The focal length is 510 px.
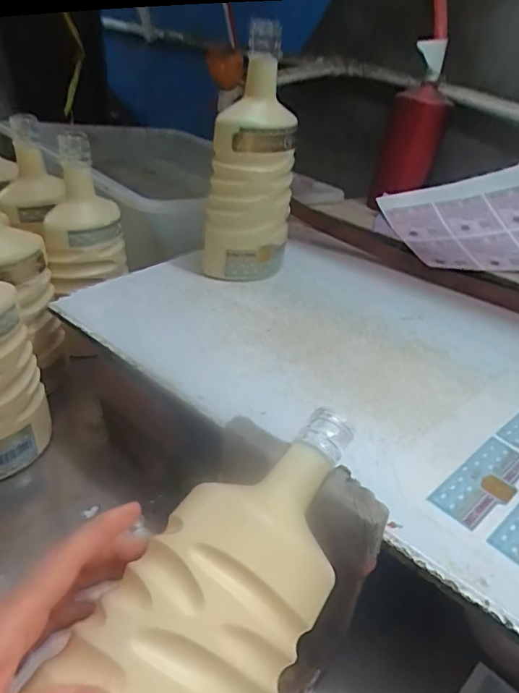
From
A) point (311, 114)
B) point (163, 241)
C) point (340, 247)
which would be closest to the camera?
point (163, 241)

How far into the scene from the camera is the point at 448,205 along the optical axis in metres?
0.757

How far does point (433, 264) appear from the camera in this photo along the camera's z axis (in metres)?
0.635

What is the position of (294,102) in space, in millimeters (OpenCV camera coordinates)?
(50, -350, 738)

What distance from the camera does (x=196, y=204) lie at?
0.598m

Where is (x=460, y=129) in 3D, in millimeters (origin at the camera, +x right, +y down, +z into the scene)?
(296, -320, 760)

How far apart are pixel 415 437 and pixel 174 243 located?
379 mm

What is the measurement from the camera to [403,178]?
0.799 m

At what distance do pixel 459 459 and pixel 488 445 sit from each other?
0.106ft

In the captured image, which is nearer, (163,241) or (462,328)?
(462,328)

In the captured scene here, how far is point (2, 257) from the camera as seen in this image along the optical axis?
46.1cm

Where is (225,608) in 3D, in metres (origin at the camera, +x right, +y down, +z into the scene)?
(-0.016, 0.126, 0.248)

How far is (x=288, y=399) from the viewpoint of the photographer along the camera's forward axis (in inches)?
16.73

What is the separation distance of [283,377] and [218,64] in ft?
1.580

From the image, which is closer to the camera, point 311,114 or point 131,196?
point 131,196

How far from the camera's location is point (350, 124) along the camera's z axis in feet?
2.873

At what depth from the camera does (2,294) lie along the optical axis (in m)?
0.414

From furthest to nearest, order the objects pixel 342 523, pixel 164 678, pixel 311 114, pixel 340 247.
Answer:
pixel 311 114
pixel 340 247
pixel 342 523
pixel 164 678

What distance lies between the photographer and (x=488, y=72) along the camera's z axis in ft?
2.405

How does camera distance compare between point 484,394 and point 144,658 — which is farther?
point 484,394

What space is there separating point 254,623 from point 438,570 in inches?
4.73

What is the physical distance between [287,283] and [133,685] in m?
0.442

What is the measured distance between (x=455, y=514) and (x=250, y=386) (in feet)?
0.596
